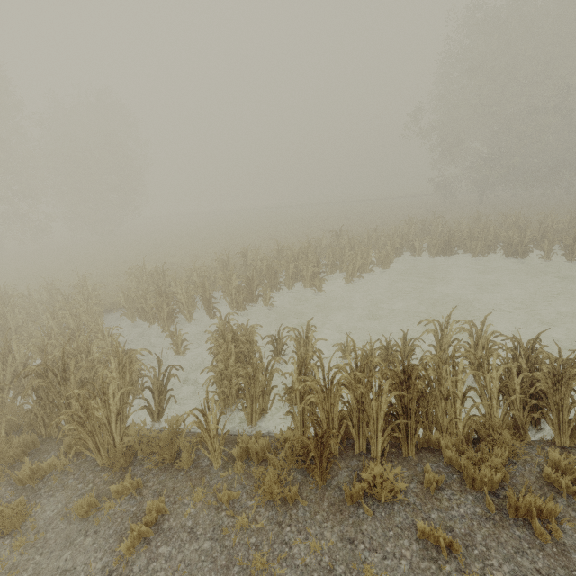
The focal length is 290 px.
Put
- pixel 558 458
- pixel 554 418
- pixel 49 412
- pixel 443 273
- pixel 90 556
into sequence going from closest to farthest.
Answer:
pixel 90 556 < pixel 558 458 < pixel 554 418 < pixel 49 412 < pixel 443 273

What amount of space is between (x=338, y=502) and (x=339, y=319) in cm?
748

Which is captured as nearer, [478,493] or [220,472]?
[478,493]

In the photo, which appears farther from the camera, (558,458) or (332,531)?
(558,458)

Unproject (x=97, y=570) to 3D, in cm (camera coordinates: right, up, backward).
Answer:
(-250, -371, -379)

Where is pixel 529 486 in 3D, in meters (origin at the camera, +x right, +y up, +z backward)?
(3.57, -2.93, -4.25)

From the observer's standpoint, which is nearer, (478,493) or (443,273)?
(478,493)

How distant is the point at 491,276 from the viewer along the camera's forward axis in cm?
1428

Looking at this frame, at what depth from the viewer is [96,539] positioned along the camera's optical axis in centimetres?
413

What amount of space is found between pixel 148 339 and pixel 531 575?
1081cm

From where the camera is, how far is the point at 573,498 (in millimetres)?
4051

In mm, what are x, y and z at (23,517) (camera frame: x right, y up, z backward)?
(-4052, -3514, -4418)

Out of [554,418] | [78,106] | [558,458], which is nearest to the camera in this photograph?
[558,458]

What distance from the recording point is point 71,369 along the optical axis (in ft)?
18.8

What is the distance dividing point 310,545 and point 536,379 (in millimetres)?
4998

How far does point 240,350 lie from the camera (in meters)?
7.48

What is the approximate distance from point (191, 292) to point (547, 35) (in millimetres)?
33762

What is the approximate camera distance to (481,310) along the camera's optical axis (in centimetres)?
1109

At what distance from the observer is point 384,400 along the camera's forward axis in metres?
4.75

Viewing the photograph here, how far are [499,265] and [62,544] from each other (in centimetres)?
1889
